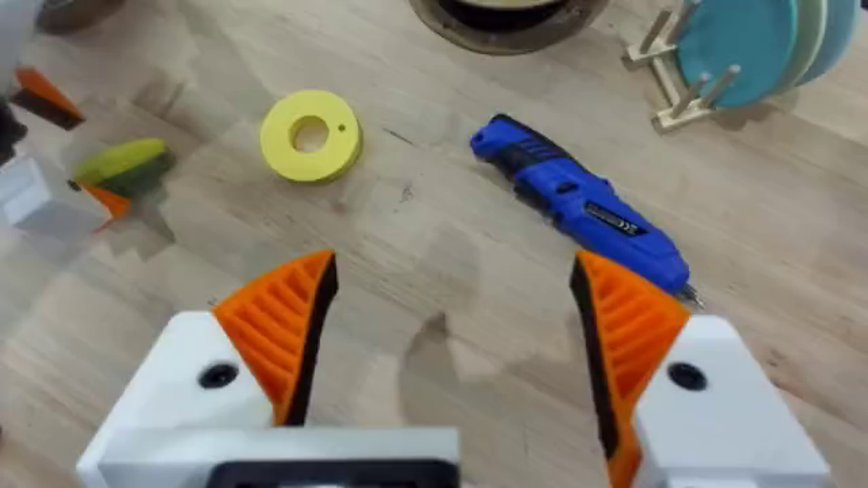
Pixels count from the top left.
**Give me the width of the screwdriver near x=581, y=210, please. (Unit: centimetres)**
5.4 centimetres

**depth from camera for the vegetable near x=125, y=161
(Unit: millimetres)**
432 millimetres

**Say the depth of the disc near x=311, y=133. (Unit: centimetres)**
45.7 centimetres

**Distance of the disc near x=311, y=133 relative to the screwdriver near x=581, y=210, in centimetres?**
25.0 centimetres

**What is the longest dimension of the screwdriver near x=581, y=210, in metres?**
0.204 metres

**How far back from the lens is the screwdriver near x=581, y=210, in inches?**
15.3 inches

